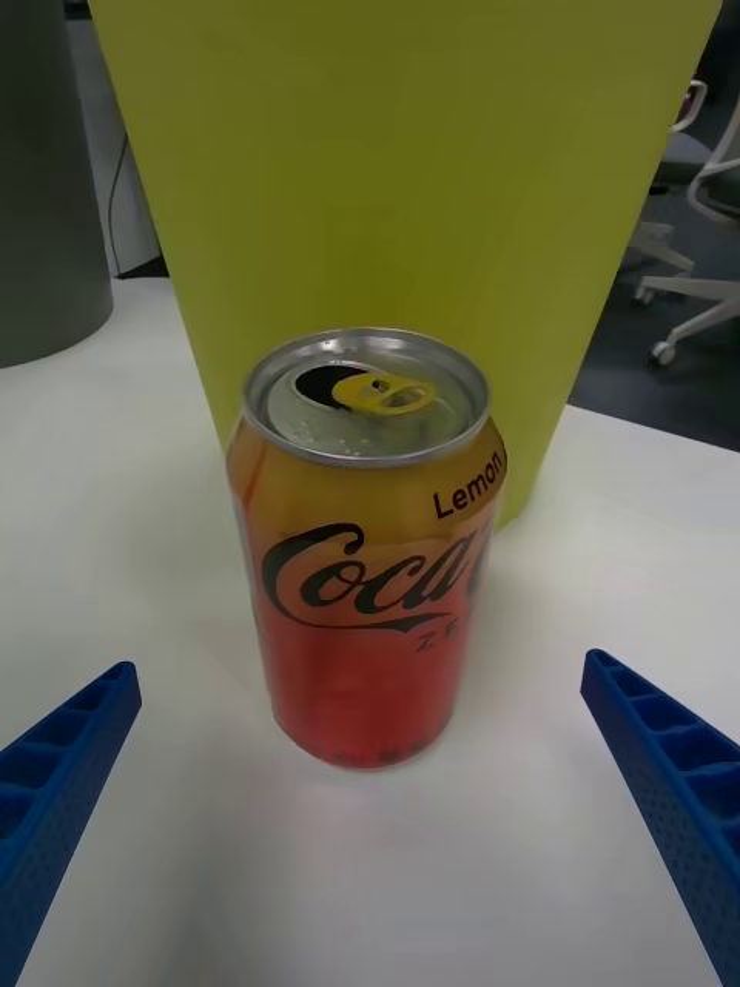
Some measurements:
### width check, the can vs 75 mm: is it wider
Reply YES or NO.
NO

